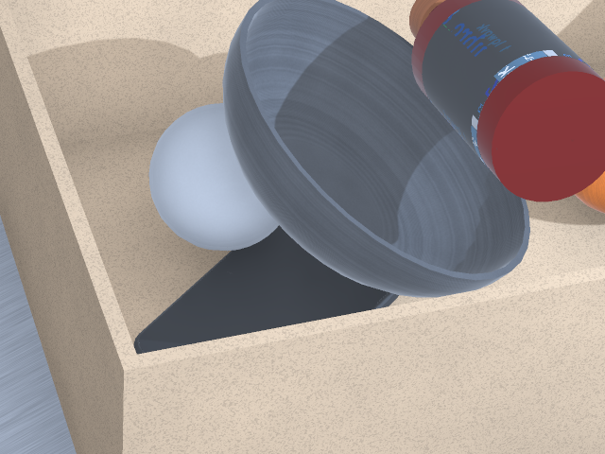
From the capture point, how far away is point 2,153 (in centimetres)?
78.0

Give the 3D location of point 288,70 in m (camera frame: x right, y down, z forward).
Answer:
(-0.006, -0.068, 0.782)

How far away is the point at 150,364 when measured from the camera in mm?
595

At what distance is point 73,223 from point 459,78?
0.589 ft

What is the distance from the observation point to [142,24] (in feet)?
2.701

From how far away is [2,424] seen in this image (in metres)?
0.728

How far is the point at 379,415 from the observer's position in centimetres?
65.3

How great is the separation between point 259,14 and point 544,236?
18.2 cm

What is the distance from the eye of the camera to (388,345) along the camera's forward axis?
2.061ft

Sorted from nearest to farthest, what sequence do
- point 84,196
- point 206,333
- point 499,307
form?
point 499,307
point 206,333
point 84,196

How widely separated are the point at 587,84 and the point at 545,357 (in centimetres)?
11.3

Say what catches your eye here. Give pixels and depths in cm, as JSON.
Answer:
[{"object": "bowl", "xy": [363, 154], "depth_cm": 79.9}]

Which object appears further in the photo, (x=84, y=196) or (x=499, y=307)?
(x=84, y=196)

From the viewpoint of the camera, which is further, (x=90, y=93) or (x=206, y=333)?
(x=90, y=93)

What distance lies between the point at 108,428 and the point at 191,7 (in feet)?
0.835

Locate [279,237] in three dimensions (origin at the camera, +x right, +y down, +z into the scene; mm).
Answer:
(-10, 5, 806)

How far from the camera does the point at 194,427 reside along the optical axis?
623 mm

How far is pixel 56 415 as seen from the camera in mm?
734
